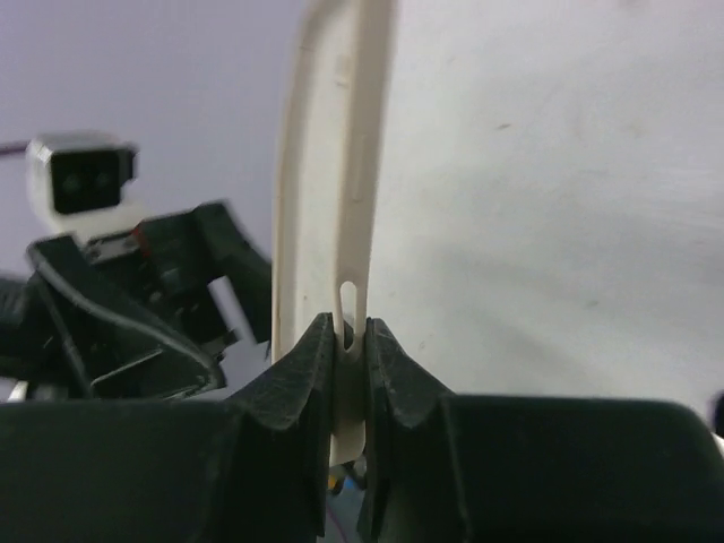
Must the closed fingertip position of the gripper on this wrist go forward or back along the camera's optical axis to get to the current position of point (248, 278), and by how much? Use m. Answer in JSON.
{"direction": "forward", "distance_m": 0.126}

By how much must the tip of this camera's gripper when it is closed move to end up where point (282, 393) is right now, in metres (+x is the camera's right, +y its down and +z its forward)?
(-0.011, 0.004, -0.067)

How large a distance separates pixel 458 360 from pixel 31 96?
0.636 meters

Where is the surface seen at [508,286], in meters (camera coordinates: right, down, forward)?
(0.132, 0.015, 0.394)

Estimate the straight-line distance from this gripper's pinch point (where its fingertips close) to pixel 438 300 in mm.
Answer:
335

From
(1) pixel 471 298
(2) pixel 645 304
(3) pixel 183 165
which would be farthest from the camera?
(3) pixel 183 165

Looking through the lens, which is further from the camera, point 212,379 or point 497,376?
point 497,376

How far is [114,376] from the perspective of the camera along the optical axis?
0.723ft

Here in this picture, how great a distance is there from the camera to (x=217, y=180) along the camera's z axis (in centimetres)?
73.4

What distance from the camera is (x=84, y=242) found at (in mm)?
257

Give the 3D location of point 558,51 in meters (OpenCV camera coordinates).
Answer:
(0.166, -0.183, 0.369)

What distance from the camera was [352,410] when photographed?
11.8 cm

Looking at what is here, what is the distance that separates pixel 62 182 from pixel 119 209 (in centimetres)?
3.9

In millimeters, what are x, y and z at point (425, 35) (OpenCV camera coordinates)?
(79, -281, 530)

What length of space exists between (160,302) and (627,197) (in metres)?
0.320

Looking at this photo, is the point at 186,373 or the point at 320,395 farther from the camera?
the point at 186,373

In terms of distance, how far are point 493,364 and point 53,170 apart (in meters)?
0.358

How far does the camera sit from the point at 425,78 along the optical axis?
523mm

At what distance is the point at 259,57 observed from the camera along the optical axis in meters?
0.711

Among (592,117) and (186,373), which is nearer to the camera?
(186,373)

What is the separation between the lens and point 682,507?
0.030 metres

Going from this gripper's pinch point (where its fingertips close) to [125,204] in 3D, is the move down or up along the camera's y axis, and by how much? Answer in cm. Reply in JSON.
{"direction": "up", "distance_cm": 6.1}

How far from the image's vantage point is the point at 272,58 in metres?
0.720

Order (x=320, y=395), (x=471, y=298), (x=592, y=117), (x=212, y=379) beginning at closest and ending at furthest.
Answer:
(x=320, y=395) → (x=212, y=379) → (x=592, y=117) → (x=471, y=298)

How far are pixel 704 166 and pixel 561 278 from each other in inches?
4.64

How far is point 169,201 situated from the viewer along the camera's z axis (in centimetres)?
70.7

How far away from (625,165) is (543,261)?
0.304 feet
